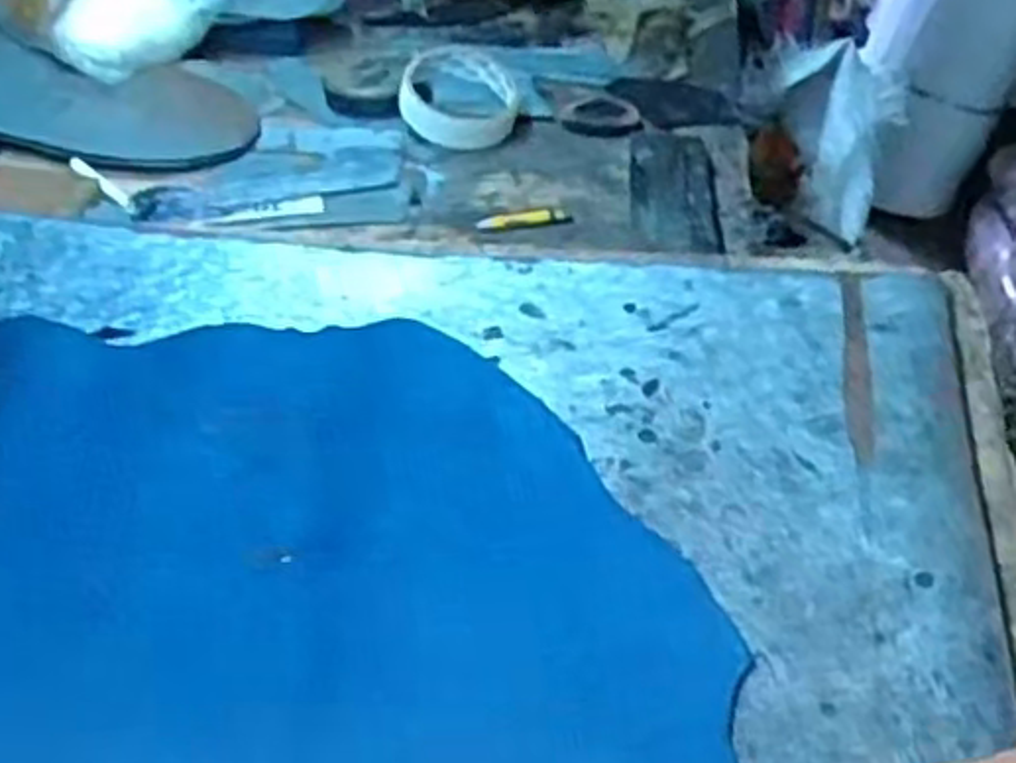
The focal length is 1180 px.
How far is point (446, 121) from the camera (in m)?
0.84
